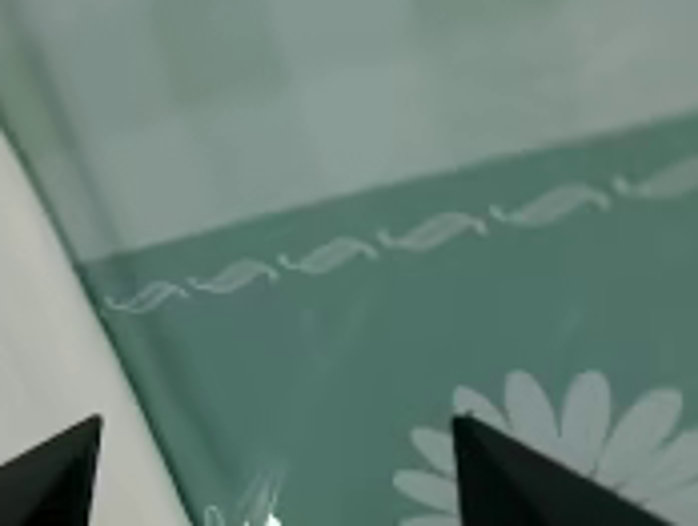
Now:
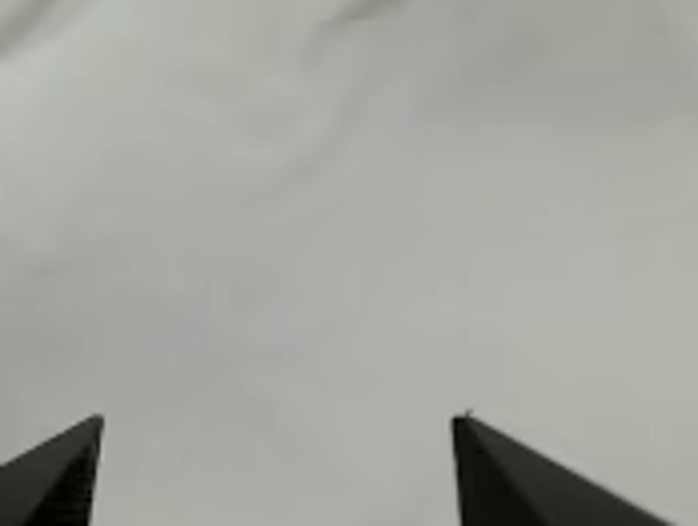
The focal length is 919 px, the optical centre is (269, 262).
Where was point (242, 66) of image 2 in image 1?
out of view
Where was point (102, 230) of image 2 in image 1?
out of view
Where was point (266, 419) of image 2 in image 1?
hidden
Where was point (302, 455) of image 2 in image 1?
hidden
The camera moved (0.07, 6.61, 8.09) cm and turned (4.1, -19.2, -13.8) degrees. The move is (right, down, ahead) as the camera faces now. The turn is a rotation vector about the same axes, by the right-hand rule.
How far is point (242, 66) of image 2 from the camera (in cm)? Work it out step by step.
Match in image 1: out of view, so can't triangulate
Depth: about 32.3 cm
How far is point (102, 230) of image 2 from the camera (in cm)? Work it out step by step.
Match in image 1: out of view, so can't triangulate
Depth: about 39.6 cm
